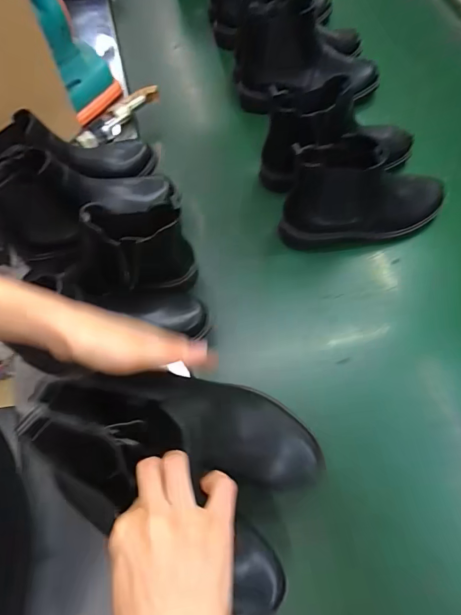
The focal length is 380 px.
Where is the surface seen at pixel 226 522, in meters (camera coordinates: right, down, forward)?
(-0.003, 0.136, 0.238)

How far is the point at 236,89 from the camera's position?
0.79m

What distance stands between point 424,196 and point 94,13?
0.88 metres

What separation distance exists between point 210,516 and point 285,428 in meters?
0.18

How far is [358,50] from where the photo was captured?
81.1cm

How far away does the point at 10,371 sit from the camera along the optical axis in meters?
1.22

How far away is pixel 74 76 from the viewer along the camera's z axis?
0.70m

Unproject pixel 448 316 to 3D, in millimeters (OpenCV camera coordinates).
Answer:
(491, 20, 854)

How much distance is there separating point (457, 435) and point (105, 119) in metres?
0.96

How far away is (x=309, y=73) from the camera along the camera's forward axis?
68.9 centimetres

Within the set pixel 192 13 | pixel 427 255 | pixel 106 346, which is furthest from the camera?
pixel 192 13

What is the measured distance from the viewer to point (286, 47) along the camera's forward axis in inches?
28.75

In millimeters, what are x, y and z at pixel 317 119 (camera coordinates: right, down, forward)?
(132, -285, 582)

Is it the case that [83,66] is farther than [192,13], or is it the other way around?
[192,13]

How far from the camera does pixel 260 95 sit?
0.73 meters

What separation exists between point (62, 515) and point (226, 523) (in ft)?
1.05

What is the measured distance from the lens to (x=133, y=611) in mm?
205

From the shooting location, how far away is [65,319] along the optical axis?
0.28 m

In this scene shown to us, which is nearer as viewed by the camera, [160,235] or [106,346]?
[106,346]

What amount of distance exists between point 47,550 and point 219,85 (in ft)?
2.87

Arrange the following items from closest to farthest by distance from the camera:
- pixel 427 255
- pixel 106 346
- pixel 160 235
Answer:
pixel 106 346 < pixel 160 235 < pixel 427 255

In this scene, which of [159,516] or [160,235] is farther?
[160,235]

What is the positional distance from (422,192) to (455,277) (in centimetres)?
29.9
